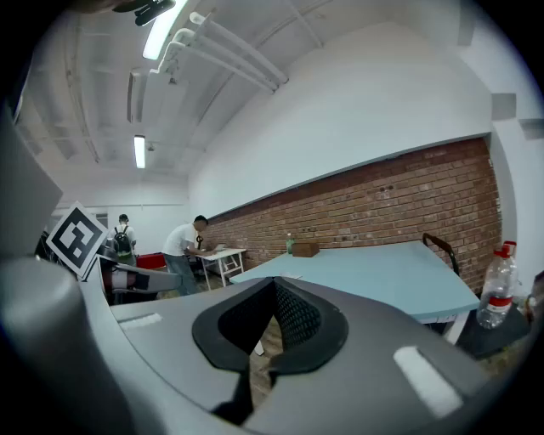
1. Is the distance from the camera to pixel <249, 266> greater than the distance to pixel <291, 171>? Reply YES or NO.
YES.
2. Looking at this photo, what's the depth of pixel <274, 109> in feet? Number only.
4.3
3. How far off is pixel <354, 209> from pixel <274, 109> in feet? Number only.
4.8
4. Report the depth value at pixel <354, 209>. Measure in feet. Number only.
3.2
5. Give me the range from the camera to pixel <345, 214>. Measure in feet. Number only.
3.4
6. Could you work out the distance between pixel <345, 214> and pixel <224, 175> in feet? Number only.
6.2
7. Let me check the distance from pixel <291, 171> to pixel <375, 279>. Measure in feet. Number only.
3.6
8. Camera distance of pixel <375, 279> in feet? Number only.
1.5
